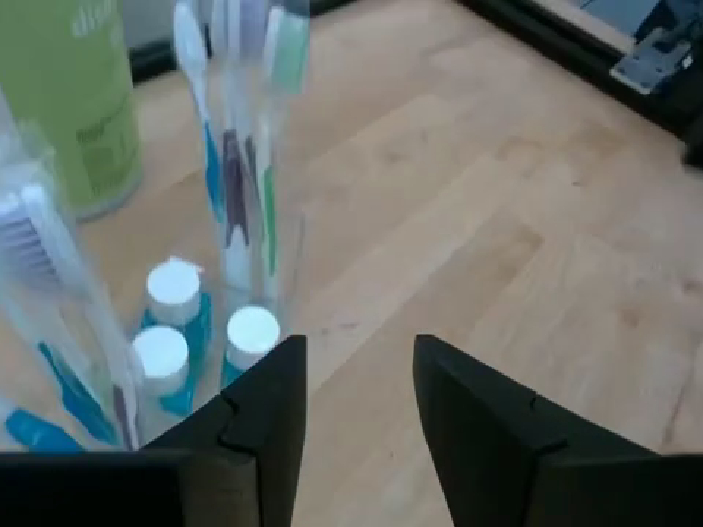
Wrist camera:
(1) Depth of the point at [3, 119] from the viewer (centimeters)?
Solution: Roughly 23.5 centimeters.
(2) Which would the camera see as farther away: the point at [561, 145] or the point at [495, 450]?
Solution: The point at [561, 145].
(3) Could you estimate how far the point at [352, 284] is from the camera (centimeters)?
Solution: Roughly 34.3 centimeters.
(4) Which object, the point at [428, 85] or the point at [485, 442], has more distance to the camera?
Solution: The point at [428, 85].
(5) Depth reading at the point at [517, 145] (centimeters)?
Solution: Roughly 48.8 centimeters.
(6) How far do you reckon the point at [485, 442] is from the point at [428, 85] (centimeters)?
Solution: Roughly 49.3 centimeters.
